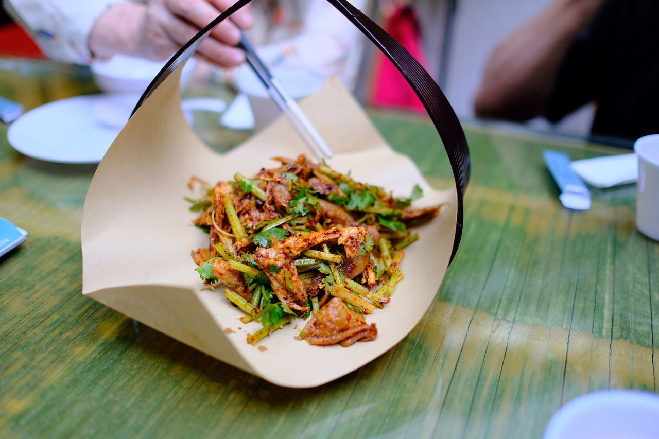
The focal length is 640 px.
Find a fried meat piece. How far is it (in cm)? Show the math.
Pixel: (292, 251)
Endpoints: (270, 280), (363, 227)
Size in pixels = √((363 − 270)² + (280 − 227)²) = 107 px
True size ≈ 7.1 cm
Depth = focal length × true size / size in pixels = 640 × 7.1 / 107 = 42.5 cm
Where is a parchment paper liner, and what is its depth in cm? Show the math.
Pixel: (166, 234)
Endpoints: (84, 213), (448, 261)
Size in pixels = √((448 − 84)² + (261 − 213)²) = 367 px
True size ≈ 26.3 cm
Depth = focal length × true size / size in pixels = 640 × 26.3 / 367 = 45.9 cm
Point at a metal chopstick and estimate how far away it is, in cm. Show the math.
Pixel: (284, 101)
Endpoints: (241, 31), (327, 157)
Size in pixels = √((327 − 241)² + (157 − 31)²) = 153 px
True size ≈ 13.2 cm
Depth = focal length × true size / size in pixels = 640 × 13.2 / 153 = 55.2 cm
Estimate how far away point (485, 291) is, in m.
0.47
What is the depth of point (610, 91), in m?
0.78
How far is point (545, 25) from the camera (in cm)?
82.1
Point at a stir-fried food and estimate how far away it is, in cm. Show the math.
Pixel: (305, 248)
Endpoints: (194, 223), (400, 260)
Size in pixels = √((400 − 194)² + (260 − 223)²) = 209 px
True size ≈ 14.7 cm
Depth = focal length × true size / size in pixels = 640 × 14.7 / 209 = 45.0 cm
